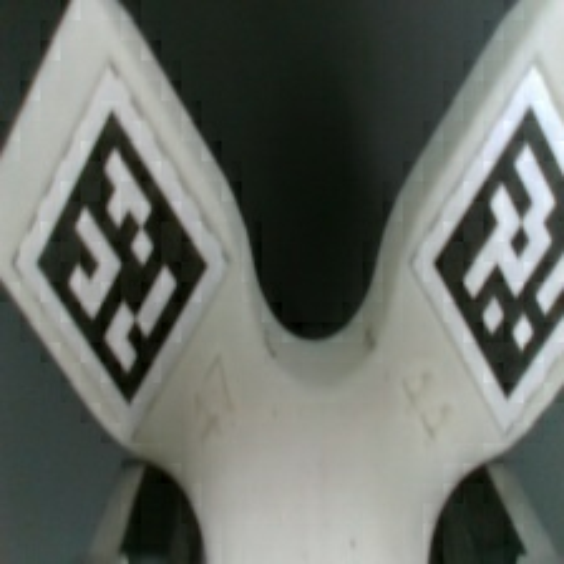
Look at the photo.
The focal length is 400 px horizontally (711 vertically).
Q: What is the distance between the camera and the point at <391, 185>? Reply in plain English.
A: Depth: 10.7cm.
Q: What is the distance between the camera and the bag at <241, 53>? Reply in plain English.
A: I don't see the bag anywhere in the frame.
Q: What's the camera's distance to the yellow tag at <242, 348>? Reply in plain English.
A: This photo doesn't show any yellow tag.
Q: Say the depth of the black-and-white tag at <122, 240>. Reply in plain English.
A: I'd say 6.3cm.
